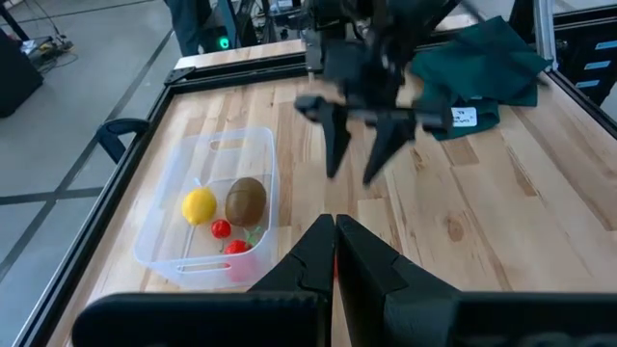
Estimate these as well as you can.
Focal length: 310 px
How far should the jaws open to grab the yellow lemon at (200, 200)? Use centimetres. 4.4 centimetres.
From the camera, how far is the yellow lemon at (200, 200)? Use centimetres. 42.6 centimetres.
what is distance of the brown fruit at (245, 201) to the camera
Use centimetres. 39.9 centimetres.
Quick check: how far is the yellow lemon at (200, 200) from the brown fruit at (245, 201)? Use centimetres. 7.3 centimetres.
